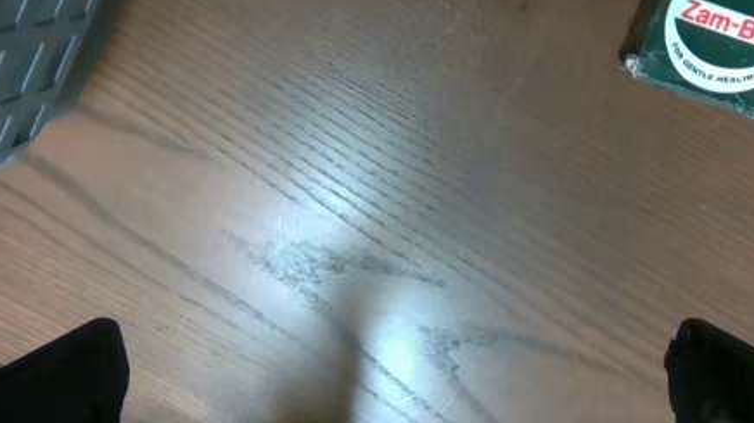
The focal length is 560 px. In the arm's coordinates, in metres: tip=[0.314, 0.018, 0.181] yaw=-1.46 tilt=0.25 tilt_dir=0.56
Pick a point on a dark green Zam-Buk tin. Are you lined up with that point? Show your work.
Dark green Zam-Buk tin: pixel (723, 35)
Going straight down, the gripper lands at: (431, 133)
Error right in the image: about 0.119 m
Error up in the image: about 0.052 m
Image right, in the arm's axes = (cos(yaw), sin(yaw)) = (cos(-1.46), sin(-1.46)) = (0.111, -0.994)
Image up, in the arm's axes = (-sin(yaw), cos(yaw)) = (0.994, 0.111)
Move = error right * image right + error up * image up = 0.119 * (0.111, -0.994) + 0.052 * (0.994, 0.111) = (0.065, -0.113) m
New position = tip + move = (0.314, 0.018) + (0.065, -0.113) = (0.379, -0.095) m
Length of the move = sqrt(0.065^2 + (-0.113)^2) = 0.130 m
Lined up (within 0.02 m)? 0.130 >= 0.02, so no
